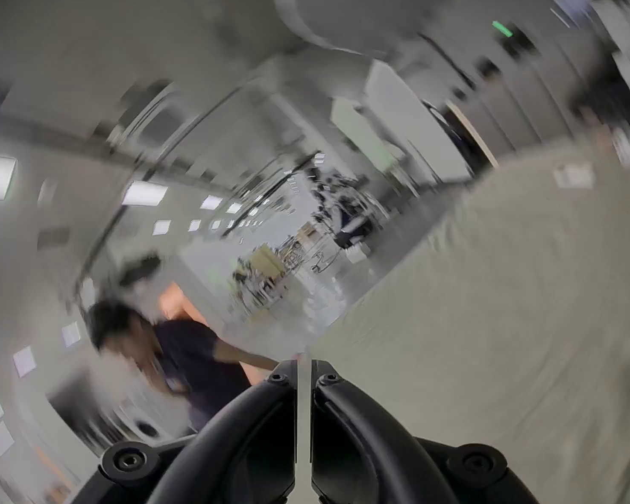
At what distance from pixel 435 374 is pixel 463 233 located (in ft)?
1.145

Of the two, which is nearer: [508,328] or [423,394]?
[508,328]

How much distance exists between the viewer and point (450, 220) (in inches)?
24.83

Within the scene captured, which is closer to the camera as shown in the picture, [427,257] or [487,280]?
[487,280]

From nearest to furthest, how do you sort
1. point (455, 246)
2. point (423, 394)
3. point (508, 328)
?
point (508, 328)
point (423, 394)
point (455, 246)

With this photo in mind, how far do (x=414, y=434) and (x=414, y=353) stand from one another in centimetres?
19.8

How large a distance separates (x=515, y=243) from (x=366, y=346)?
1.865 ft

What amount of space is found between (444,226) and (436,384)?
44.6cm

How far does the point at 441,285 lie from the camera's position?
21.77 inches

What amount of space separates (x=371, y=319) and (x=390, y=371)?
293mm

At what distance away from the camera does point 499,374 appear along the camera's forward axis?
0.907 ft

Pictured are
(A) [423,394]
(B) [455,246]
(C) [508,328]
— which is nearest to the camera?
(C) [508,328]

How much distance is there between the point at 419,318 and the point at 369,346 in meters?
0.240

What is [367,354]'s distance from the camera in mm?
734

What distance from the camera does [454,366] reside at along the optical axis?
1.243 feet

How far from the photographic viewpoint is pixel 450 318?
0.461m

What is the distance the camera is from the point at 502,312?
1.096ft

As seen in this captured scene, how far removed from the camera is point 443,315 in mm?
488

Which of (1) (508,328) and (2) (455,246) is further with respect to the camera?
(2) (455,246)

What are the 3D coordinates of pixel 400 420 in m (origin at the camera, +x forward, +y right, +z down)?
(0.417, 0.187, 0.358)

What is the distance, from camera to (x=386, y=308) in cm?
78.0

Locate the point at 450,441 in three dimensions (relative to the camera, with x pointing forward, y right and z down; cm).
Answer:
(27.8, 22.7, 30.7)

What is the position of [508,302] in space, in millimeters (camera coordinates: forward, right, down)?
(329, 335, 85)
